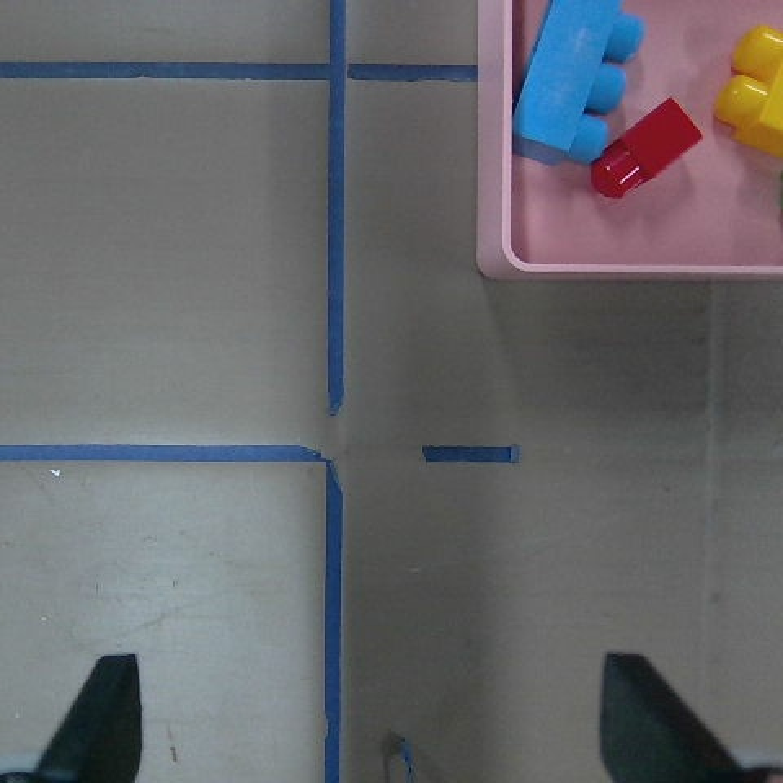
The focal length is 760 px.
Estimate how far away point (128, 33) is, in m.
0.46
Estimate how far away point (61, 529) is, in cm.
47.8
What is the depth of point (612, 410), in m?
0.48
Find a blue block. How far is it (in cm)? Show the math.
Location: (571, 80)
Endpoints: (530, 64), (621, 94)
Size in the image = sqrt((621 - 530)^2 + (94 - 64)^2) = 96 px
True size: about 5.8 cm
Distance from the camera = focal length * true size / size in the image = 760 * 5.8 / 96 = 45.9 cm
